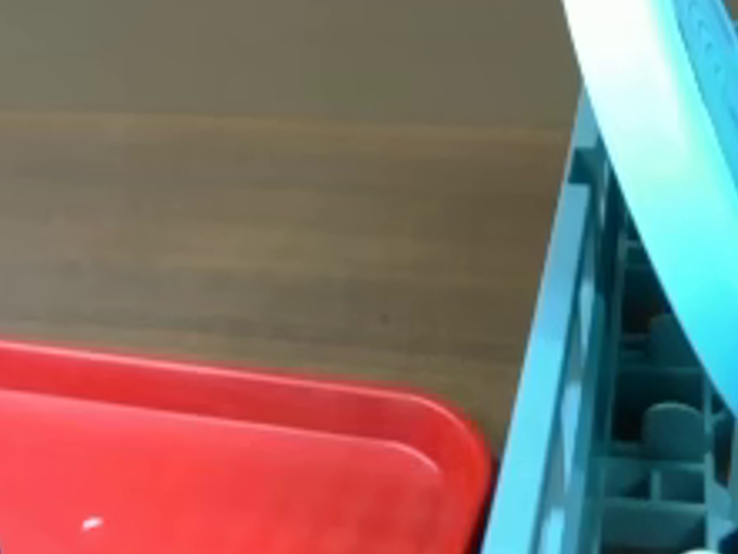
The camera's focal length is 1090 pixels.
[request] Pixel [432, 472] is less than 19 cm from camera, true?
Options: Yes | No
[reply] No
[request] Pixel [338, 98] is less than 90 cm from camera, true?
Options: No | Yes
[reply] Yes
[request] Pixel [212, 208] is less than 30 cm from camera, true?
Options: Yes | No
[reply] No
[request] Pixel [432, 305] is less than 100 cm from camera, true?
Options: No | Yes
[reply] Yes
[request] Pixel [616, 382] is less than 20 cm from camera, true?
Options: Yes | No
[reply] No
[request] Pixel [358, 295] is less than 70 cm from camera, true?
Options: No | Yes
[reply] Yes
[request] How far is pixel [208, 295] from me, looking through this camera?
Options: 25.7 cm | 99.7 cm | 13.1 cm | 50.6 cm
[reply] 50.6 cm
